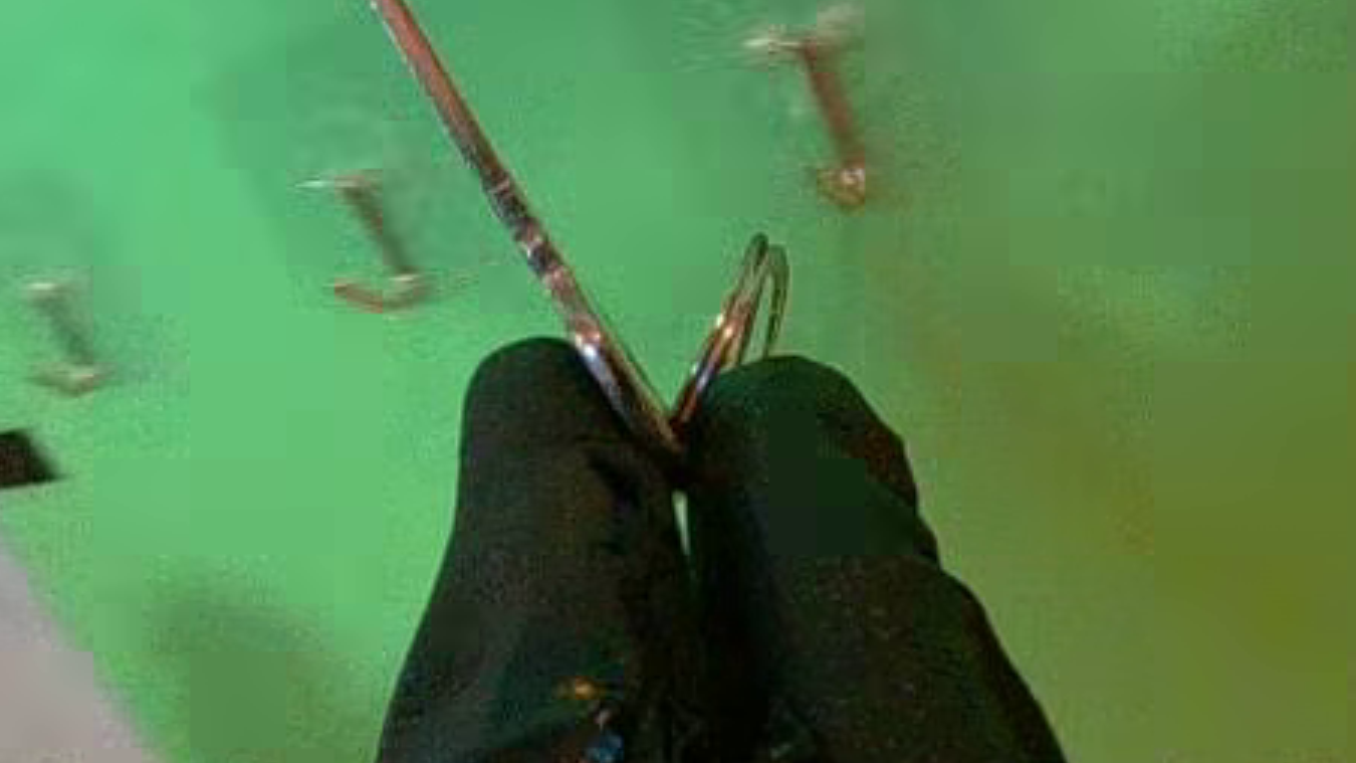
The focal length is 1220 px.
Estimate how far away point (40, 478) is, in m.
0.349
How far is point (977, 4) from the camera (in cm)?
16.1
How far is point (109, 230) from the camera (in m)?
0.280
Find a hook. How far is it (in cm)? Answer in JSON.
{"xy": [821, 49], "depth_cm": 17.4}
